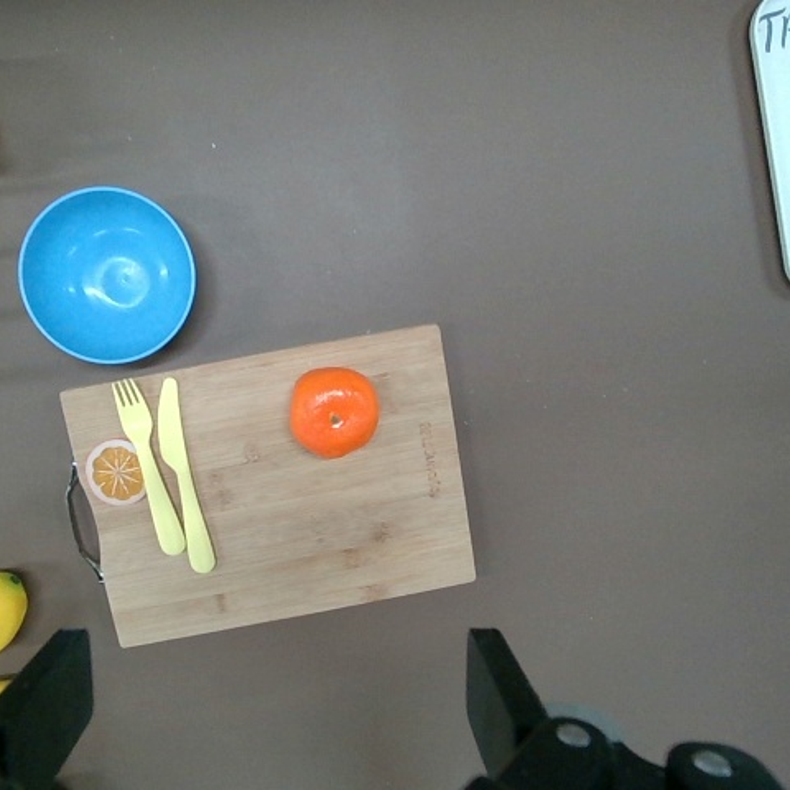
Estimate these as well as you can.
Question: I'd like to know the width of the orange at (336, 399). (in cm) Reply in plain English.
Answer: The estimated width of the orange at (336, 399) is 7.0 cm.

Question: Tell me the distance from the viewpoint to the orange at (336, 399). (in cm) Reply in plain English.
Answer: In this image, the depth of the orange at (336, 399) is roughly 49.9 cm.

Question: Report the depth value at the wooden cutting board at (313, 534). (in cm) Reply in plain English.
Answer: The camera sees the wooden cutting board at (313, 534) at a depth of 56.7 cm.

